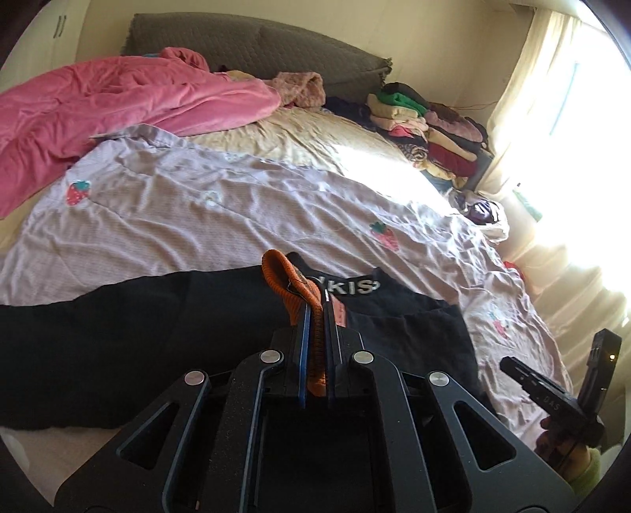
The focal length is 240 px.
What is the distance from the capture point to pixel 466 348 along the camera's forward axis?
0.924 ft

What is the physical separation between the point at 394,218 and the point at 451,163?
1.446m

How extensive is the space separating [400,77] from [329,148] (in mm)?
1743

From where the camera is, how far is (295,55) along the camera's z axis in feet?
4.463

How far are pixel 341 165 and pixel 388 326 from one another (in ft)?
1.826

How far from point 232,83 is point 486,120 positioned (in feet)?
6.853

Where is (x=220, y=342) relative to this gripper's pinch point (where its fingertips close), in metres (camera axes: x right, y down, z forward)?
(-0.085, 0.047, 0.066)

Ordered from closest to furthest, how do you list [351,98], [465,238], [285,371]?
[285,371] → [465,238] → [351,98]

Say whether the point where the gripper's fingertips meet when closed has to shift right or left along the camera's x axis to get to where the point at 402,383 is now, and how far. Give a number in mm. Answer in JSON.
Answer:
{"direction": "right", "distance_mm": 25}

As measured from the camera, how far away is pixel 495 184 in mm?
1428

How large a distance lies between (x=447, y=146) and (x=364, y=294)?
1688mm

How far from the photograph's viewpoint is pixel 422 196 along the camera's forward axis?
0.744 meters

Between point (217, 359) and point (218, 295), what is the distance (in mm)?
70

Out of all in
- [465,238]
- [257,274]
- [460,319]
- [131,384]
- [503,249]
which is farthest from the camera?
[503,249]

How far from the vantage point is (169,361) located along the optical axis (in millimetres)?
163

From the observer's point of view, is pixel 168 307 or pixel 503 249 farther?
pixel 503 249

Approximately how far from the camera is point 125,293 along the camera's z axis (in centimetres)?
18.0

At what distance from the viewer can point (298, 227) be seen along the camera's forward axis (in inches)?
14.57

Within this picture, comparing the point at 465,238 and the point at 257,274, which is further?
the point at 465,238

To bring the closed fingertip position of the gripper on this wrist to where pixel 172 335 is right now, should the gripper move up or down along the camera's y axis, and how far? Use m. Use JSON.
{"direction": "down", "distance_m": 0.041}

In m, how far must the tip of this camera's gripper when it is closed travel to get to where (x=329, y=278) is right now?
0.175

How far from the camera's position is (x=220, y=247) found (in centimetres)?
28.6

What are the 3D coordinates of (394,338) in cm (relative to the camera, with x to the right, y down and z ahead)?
(9.7, 10.5, 27.1)

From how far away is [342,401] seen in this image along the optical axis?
5.7 centimetres

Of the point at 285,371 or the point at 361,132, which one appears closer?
the point at 285,371

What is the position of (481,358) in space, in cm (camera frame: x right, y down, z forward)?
(26.5, 17.0, 29.3)

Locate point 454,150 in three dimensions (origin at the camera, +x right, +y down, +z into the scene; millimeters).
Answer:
(1032, -751, 1480)
